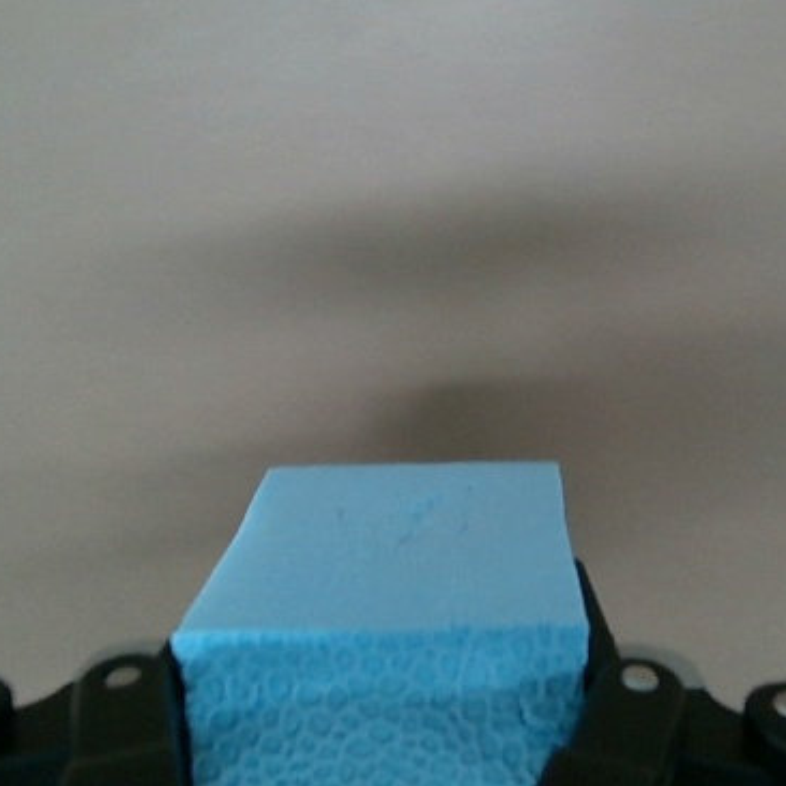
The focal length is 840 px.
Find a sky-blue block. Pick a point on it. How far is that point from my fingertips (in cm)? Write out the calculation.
Where the fingertips would meet: pixel (405, 596), depth ≈ 16.4 cm
Sky-blue block: pixel (387, 632), depth ≈ 11.3 cm
Ahead = object depth - fingertip depth = 11.3 - 16.4 = -5.1 cm
Right of the fingertips ≈ 0.1 cm
Down from the fingertips ≈ -1.4 cm
Straight-line distance = √(ahead² + right² + down²) = √((-5.1)² + 0.1² + (-1.4)²) = 5.3 cm
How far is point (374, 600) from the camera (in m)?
0.121
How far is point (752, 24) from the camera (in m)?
0.232
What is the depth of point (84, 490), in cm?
26.7
